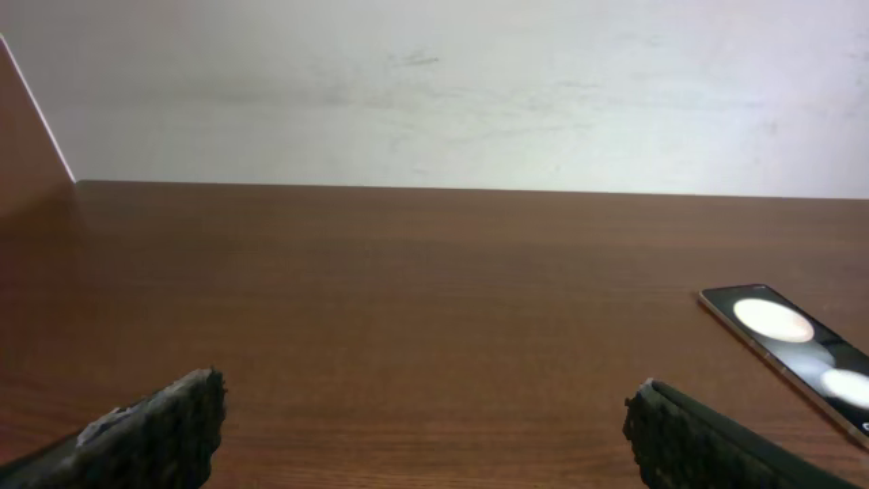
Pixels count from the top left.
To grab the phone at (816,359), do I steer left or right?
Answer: right
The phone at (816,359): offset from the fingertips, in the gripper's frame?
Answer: 28.7 cm right / 14.9 cm down / 18.7 cm forward
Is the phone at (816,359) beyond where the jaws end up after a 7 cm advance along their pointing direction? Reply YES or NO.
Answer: YES
